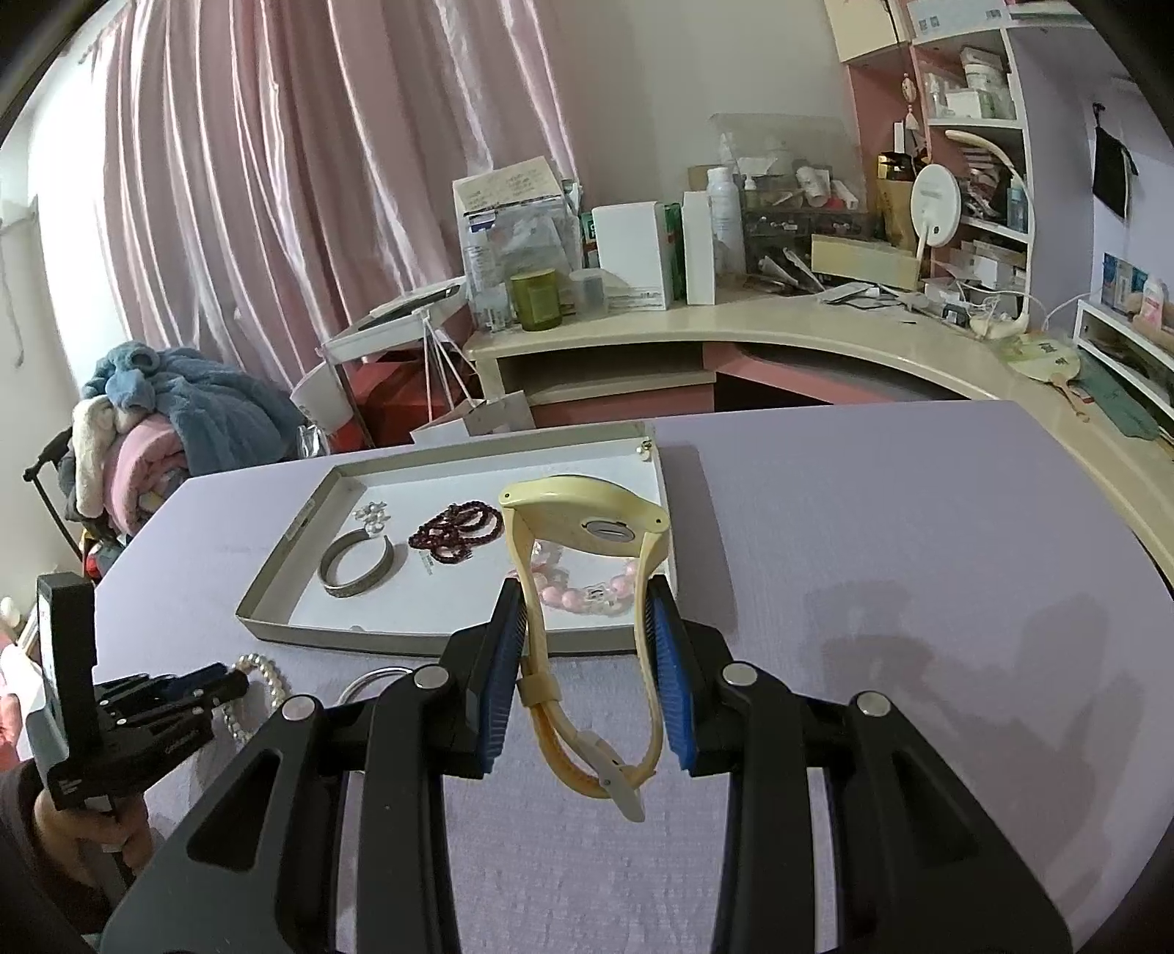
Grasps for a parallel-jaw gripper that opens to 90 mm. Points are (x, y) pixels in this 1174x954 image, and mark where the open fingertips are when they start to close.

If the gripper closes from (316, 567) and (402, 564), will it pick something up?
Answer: Yes

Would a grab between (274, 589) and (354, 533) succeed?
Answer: No

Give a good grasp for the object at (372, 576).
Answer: [[313, 594], [400, 533]]

